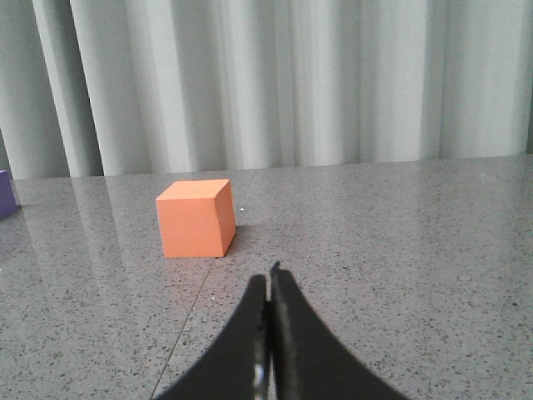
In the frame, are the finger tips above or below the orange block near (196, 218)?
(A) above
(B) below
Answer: (B)
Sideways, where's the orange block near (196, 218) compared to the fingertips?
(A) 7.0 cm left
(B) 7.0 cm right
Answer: (A)
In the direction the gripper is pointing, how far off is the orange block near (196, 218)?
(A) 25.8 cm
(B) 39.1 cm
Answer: (A)
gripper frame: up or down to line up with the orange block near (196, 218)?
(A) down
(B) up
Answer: (A)
